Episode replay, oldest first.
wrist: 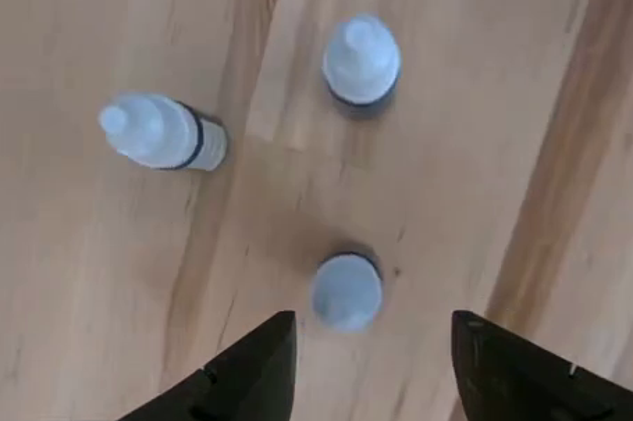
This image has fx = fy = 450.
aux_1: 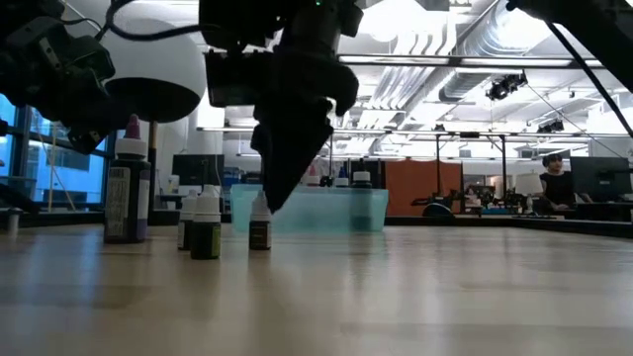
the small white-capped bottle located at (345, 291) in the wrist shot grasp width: 2 cm
